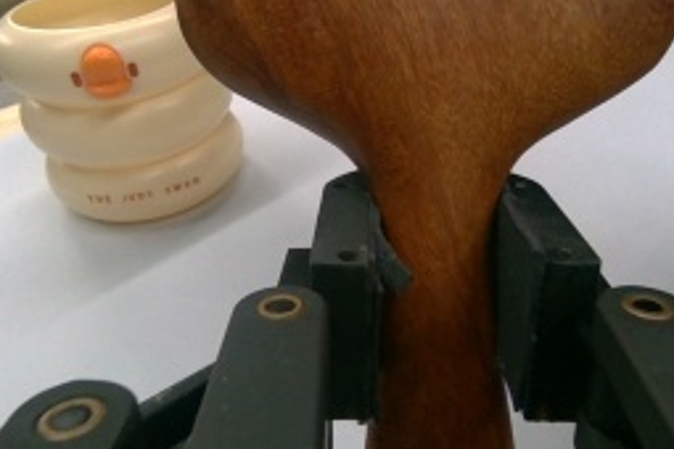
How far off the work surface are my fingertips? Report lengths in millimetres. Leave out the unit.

105

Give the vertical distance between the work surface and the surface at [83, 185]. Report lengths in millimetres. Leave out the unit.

28

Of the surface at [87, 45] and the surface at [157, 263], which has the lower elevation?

surface at [157, 263]

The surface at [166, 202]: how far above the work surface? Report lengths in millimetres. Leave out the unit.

15

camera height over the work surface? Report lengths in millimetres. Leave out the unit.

174

